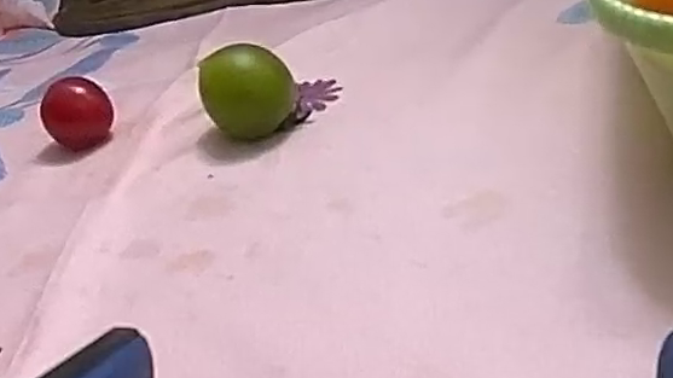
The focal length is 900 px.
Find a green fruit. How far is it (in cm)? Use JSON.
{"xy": [243, 80], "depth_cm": 27.3}
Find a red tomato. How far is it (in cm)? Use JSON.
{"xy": [75, 112], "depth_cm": 29.6}
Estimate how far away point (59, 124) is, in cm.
29.7
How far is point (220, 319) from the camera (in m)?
0.204
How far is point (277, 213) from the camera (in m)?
0.240
